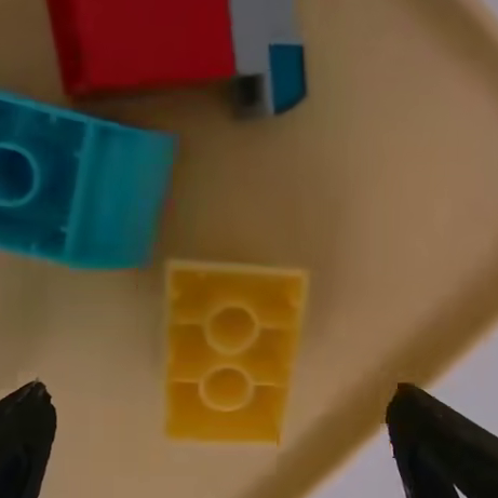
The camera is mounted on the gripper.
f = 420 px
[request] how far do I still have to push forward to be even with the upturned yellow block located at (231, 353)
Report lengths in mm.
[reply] 10 millimeters.
